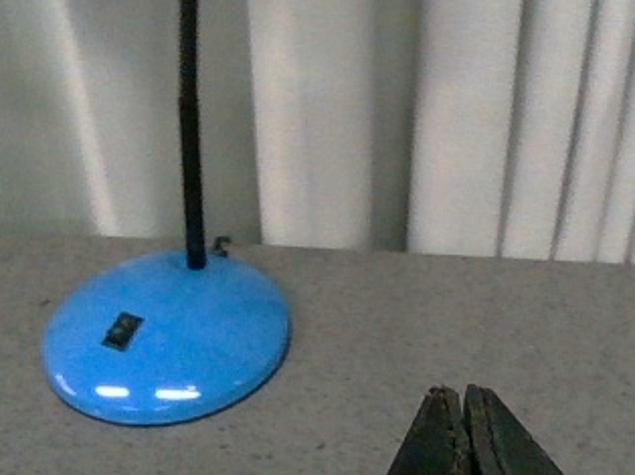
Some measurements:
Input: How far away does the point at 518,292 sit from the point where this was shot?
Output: 19.9 in
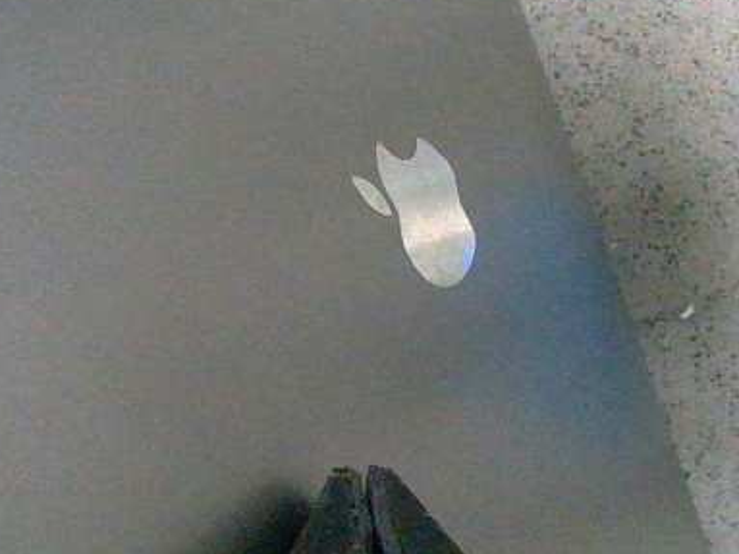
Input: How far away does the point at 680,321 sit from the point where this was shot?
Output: 9.9 in
